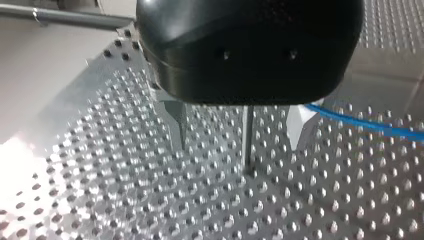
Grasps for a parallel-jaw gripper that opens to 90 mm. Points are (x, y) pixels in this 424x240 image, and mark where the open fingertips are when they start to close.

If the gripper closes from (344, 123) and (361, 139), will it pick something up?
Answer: Yes

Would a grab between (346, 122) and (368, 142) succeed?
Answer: Yes

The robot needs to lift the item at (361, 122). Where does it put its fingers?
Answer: [[342, 123], [372, 143]]

